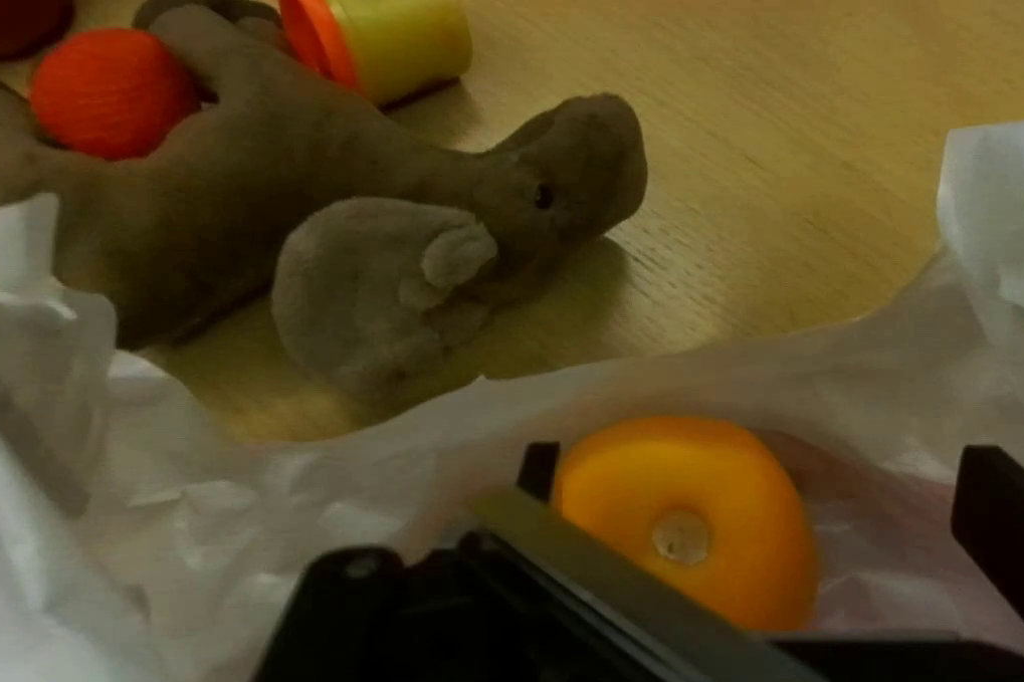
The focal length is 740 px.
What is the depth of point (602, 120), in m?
0.216
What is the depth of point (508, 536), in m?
0.110
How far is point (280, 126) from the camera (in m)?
0.211
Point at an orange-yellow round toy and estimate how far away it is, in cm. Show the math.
Position in the image: (715, 501)
Edge pixels: (591, 435), (819, 576)
Size in pixels = √((819 - 591)² + (576 - 435)²) = 268 px
Actual size ≈ 6.8 cm
Depth = focal length × actual size / size in pixels = 740 × 6.8 / 268 = 18.8 cm
